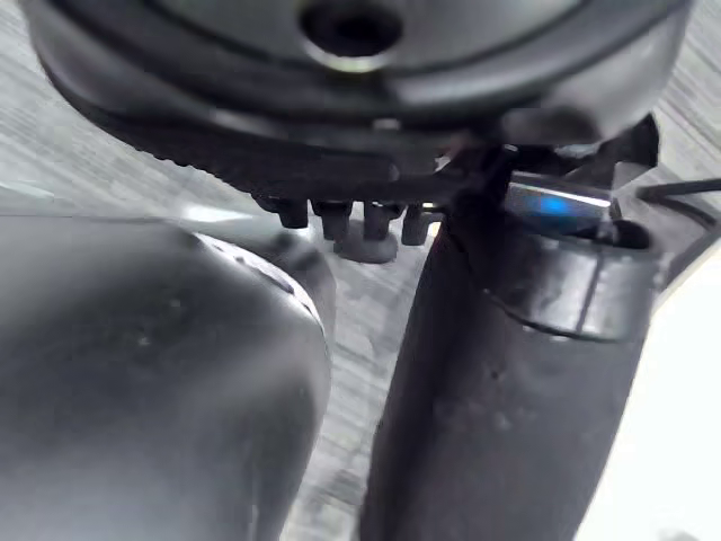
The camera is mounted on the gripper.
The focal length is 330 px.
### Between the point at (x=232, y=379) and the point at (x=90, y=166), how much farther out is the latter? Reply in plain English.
It's 51.4 cm farther away.

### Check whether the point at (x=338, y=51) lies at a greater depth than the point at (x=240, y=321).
nope

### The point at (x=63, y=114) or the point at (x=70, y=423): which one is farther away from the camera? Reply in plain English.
The point at (x=63, y=114) is the more distant one.

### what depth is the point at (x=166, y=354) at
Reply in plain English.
5.6 cm or so.

